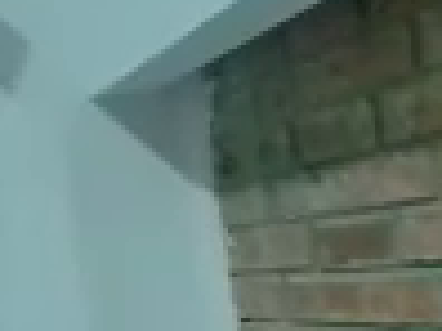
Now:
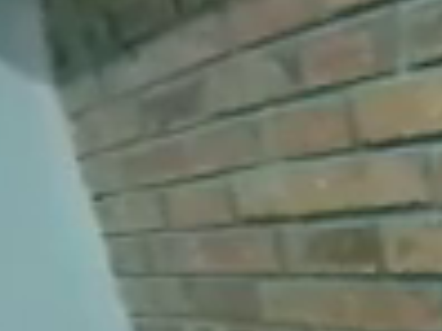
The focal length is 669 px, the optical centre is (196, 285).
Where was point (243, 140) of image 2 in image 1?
[438, 297]
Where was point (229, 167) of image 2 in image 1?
[415, 323]
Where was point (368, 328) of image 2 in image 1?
out of view
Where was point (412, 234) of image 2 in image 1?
out of view
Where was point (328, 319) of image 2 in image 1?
out of view
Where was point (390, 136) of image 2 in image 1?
out of view
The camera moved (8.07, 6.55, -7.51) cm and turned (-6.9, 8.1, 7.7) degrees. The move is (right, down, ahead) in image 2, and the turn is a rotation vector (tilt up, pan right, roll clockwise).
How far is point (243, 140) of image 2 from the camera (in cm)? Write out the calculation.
Match in image 1: (438, 297)
Lens distortion: too large to triangulate
Estimated depth ≈ 68.8 cm
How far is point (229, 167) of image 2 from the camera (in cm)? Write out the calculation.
Match in image 1: (415, 323)
Lens distortion: too large to triangulate
Estimated depth ≈ 71.4 cm
